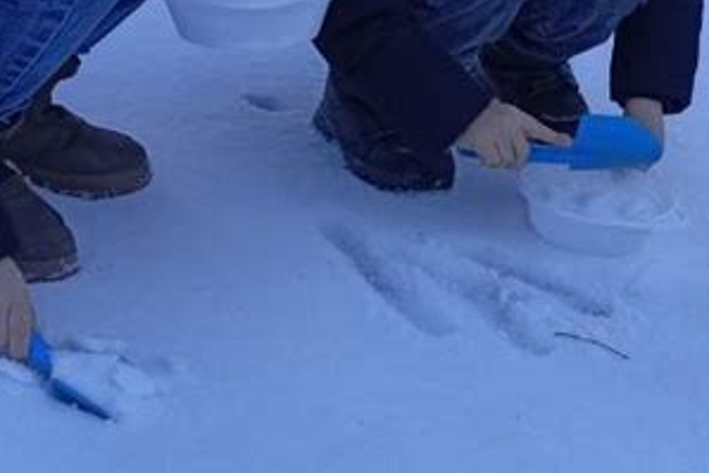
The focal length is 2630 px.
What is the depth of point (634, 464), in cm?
189.1
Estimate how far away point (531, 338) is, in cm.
201.2
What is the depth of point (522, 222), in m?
2.182
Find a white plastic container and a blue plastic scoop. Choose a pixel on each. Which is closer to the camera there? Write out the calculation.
White plastic container: at (246, 1), depth: about 188.4 cm
Blue plastic scoop: at (598, 146), depth: about 219.2 cm
Comparison: 188.4 < 219.2
Answer: white plastic container
